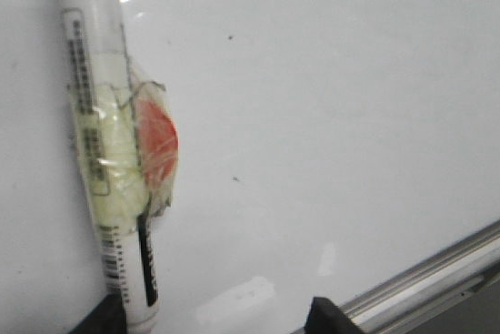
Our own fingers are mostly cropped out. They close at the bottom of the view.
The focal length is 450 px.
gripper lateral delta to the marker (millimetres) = left by 26
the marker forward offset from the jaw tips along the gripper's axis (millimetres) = 9
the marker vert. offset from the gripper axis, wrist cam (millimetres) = up by 37
